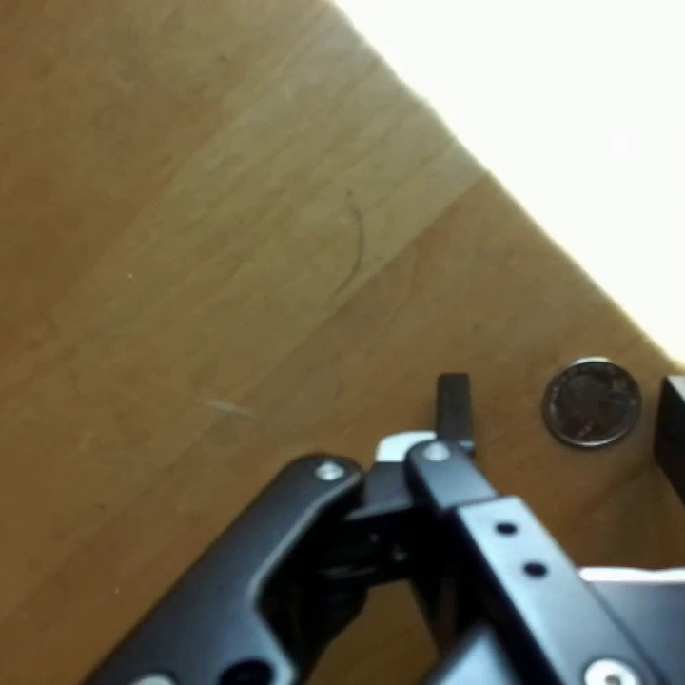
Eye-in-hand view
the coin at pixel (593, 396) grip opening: 2.4 cm
